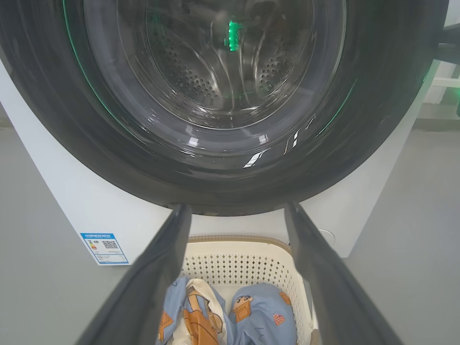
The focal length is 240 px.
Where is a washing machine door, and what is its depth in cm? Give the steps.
Location: (58, 120)
Opposite edges: (31, 108), (408, 108)
Span in pixels = 408 − 31 = 377 px
Real span ≈ 45.8 cm
Distance from the camera = focal length × real span / span in pixels = 240 × 45.8 / 377 = 29.2 cm
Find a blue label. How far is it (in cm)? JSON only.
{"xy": [104, 247], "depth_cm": 49.0}
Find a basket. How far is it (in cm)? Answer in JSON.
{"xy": [245, 258], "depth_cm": 47.5}
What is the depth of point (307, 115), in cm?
33.7
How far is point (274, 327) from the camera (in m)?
0.395
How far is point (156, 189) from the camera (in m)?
0.360
